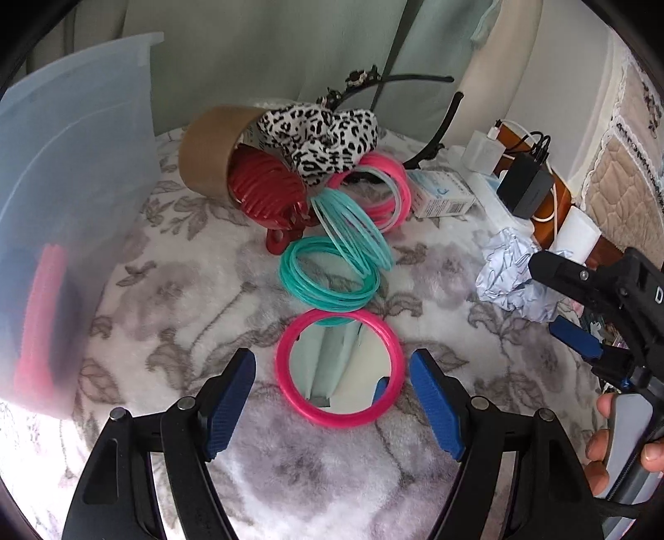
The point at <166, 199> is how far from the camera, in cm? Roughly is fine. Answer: 21 cm from the camera.
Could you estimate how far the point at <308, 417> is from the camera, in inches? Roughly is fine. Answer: I'd estimate 5 in.
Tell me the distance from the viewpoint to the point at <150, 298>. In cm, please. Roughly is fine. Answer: Its depth is about 15 cm.
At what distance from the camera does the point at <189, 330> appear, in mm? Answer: It's roughly 140 mm from the lens.
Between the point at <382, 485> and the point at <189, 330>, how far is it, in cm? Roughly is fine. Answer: About 15 cm, straight-line.
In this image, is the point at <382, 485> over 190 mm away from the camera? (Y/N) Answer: N.
